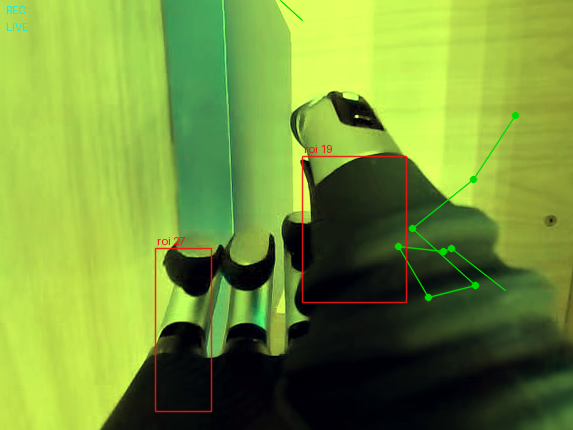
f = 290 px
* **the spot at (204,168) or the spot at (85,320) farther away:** The spot at (204,168).
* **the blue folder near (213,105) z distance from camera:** 18.9 centimeters.
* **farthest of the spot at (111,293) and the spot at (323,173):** The spot at (111,293).
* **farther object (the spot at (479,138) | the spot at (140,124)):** The spot at (479,138).
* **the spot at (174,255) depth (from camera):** 11.4 centimeters.
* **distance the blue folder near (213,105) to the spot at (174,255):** 11.4 centimeters.
